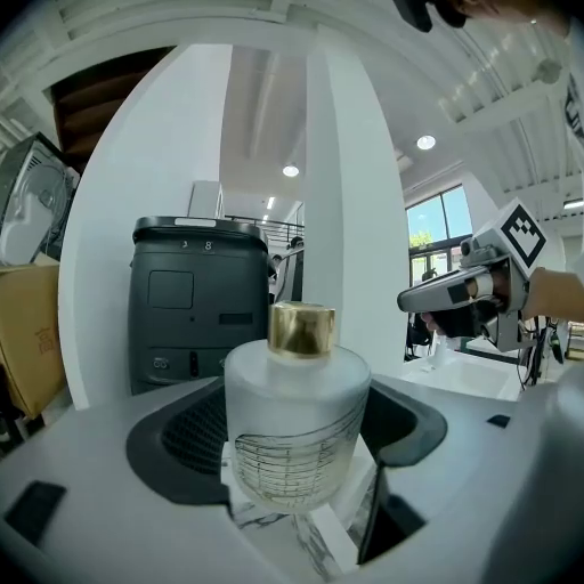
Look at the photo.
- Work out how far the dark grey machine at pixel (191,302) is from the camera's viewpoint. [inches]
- 19.5 in
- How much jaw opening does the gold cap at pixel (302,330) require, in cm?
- 3.3 cm
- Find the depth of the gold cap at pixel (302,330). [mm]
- 84 mm
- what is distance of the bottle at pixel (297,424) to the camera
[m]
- 0.072 m
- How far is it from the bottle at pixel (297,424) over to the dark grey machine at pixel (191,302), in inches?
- 21.3 in
